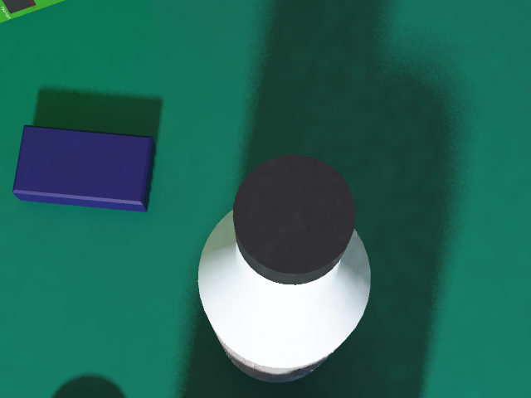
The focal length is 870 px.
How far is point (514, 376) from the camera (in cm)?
43.0
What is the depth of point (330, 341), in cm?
29.0
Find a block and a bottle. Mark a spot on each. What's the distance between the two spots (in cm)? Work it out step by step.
Block: at (85, 168), depth ≈ 43.7 cm
Bottle: at (285, 269), depth ≈ 20.9 cm
Offset in the image plane ≈ 10.1 cm
Depth offset = 43.7 - 20.9 = 22.8 cm
Straight-line distance = √(offset in the image plane² + depth offset²) = √(10.1² + 22.8²) = 24.9 cm
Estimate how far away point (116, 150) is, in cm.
43.9
